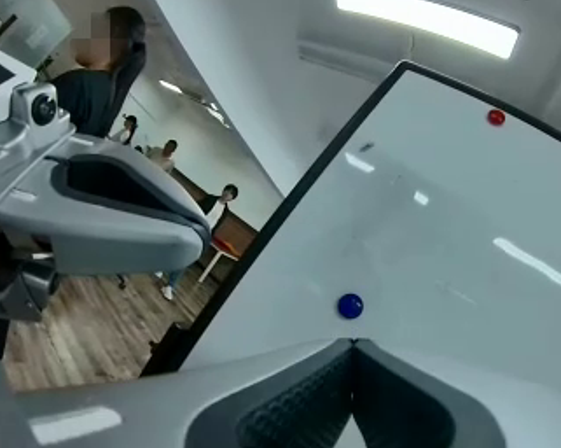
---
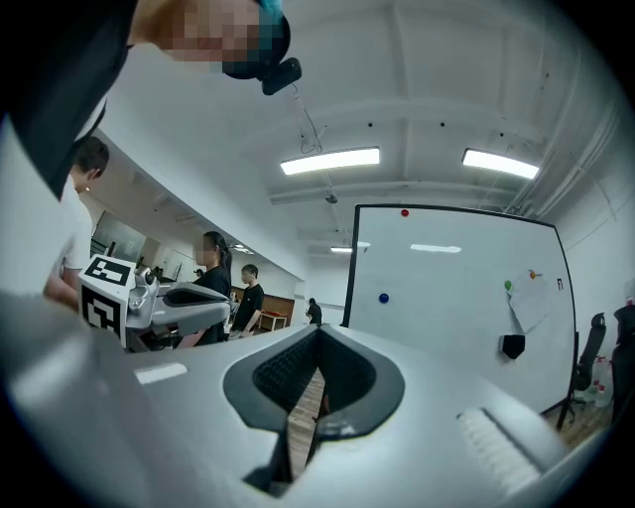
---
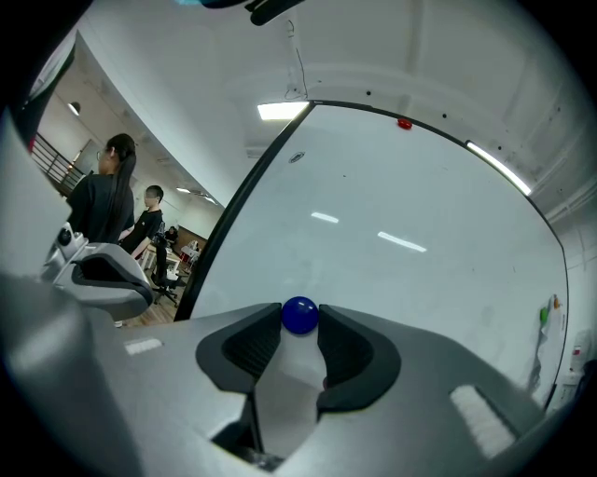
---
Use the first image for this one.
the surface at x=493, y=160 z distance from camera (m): 0.30
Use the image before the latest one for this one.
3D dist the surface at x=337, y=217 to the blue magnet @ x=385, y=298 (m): 3.46
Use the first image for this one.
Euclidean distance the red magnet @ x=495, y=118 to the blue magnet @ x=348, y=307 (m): 0.38
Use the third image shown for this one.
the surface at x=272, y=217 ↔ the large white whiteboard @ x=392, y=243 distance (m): 0.12
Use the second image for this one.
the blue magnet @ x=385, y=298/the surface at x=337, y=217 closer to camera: blue magnet @ x=385, y=298
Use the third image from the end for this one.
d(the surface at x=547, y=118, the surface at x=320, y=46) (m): 2.75
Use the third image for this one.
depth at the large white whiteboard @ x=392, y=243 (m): 0.12
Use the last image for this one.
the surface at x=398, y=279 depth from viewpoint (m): 0.11
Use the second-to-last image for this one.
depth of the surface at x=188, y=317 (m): 0.14
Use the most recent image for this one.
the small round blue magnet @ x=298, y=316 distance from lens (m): 0.11
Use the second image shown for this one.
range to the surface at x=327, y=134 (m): 2.04
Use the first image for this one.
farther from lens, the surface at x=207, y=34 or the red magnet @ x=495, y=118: surface at x=207, y=34
